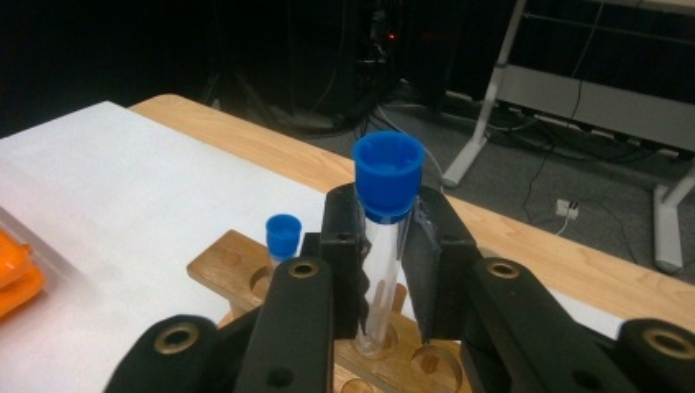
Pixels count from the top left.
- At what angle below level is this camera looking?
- ~38°
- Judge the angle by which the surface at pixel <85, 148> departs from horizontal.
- ~0°
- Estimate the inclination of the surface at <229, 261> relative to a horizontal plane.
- ~4°
